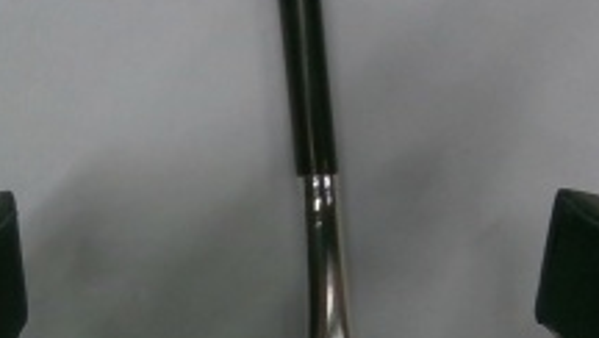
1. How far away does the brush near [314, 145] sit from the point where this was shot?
111mm
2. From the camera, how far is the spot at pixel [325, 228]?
114mm
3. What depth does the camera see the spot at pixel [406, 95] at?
115mm
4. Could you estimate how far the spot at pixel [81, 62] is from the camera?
106mm
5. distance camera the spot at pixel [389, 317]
119mm
